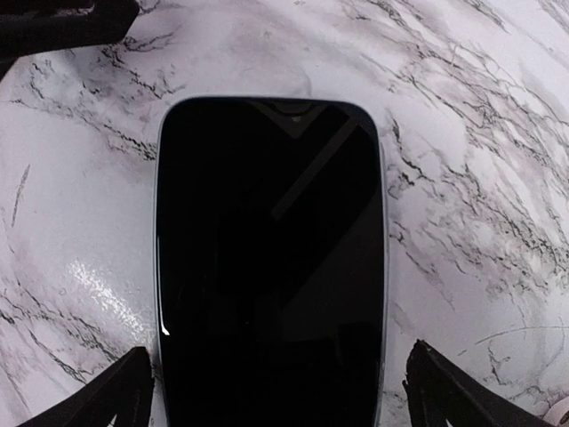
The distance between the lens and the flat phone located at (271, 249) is 9.0 cm.
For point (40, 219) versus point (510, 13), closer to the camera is point (40, 219).
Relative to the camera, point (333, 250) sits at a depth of 9.2 cm.
